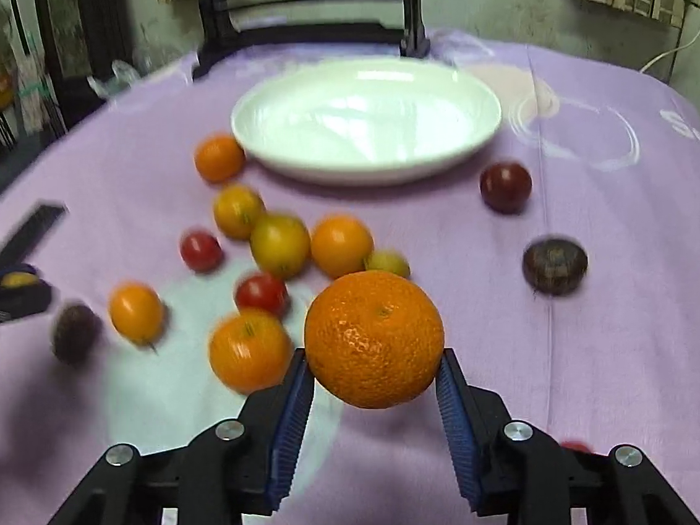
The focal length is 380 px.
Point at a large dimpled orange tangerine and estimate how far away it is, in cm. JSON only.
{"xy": [375, 339], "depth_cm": 10.8}
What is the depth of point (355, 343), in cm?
10.8
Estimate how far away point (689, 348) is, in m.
0.18
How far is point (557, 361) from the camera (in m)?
0.19
